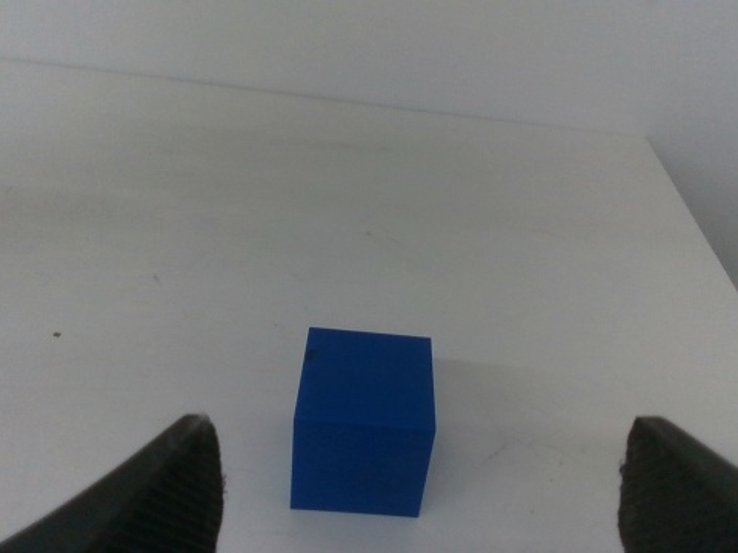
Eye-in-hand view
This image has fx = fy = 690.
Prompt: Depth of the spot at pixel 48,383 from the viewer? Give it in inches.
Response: 12 inches

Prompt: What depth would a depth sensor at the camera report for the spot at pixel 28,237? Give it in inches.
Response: 16 inches

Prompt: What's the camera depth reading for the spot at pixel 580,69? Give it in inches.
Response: 24 inches

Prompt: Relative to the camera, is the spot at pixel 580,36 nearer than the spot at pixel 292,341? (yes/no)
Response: no

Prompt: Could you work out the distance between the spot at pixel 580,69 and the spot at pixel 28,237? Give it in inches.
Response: 18 inches

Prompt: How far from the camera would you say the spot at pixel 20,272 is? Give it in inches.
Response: 15 inches

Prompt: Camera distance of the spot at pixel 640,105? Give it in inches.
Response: 24 inches

